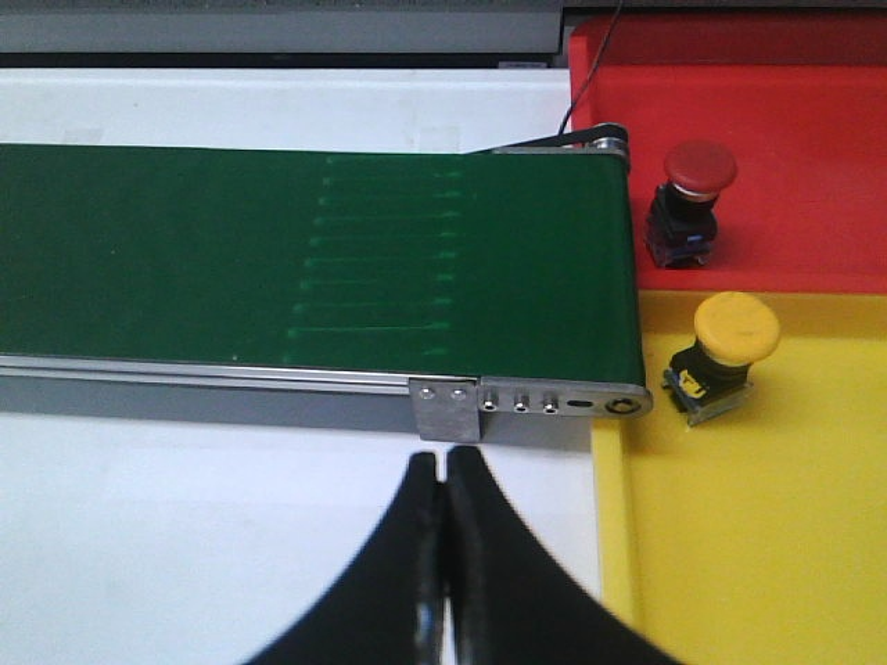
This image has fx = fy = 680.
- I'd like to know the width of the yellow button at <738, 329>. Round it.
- It's about 4 centimetres across.
